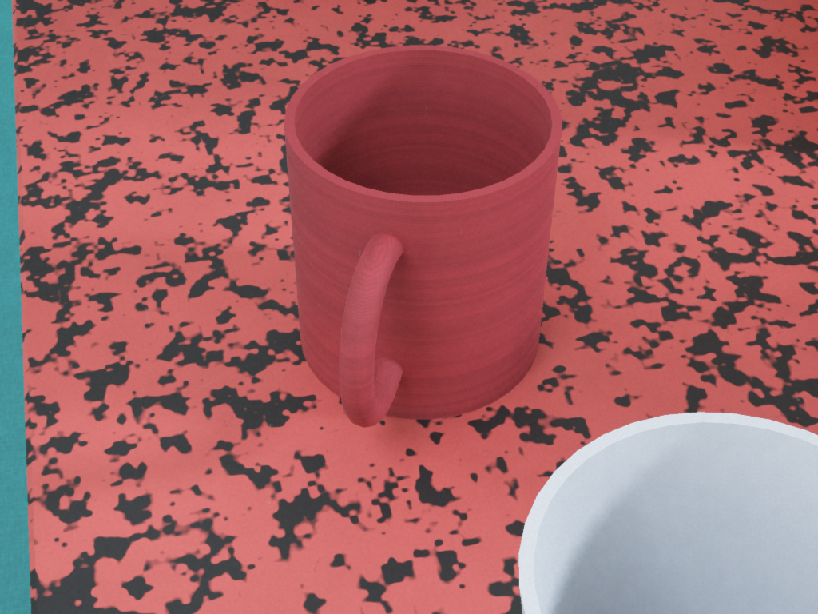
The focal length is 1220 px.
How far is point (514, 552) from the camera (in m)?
0.36
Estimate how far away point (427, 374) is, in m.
0.38
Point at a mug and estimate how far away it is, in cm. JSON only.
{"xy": [429, 245], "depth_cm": 34.8}
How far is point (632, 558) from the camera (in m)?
0.29
